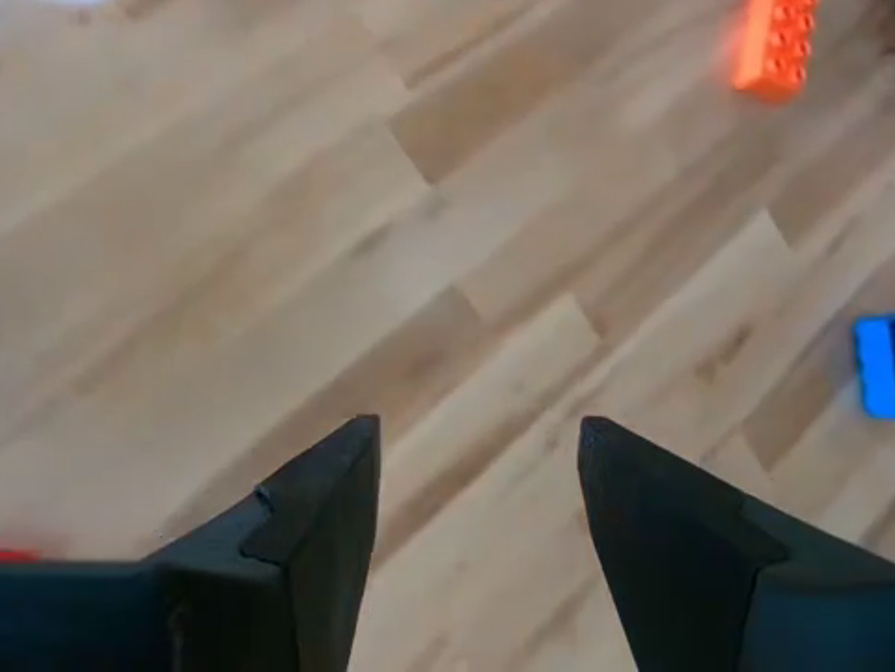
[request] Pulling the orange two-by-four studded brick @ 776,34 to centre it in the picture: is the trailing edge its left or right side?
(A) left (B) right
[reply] (B)
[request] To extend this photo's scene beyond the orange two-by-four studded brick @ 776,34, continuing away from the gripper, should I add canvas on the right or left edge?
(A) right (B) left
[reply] (A)
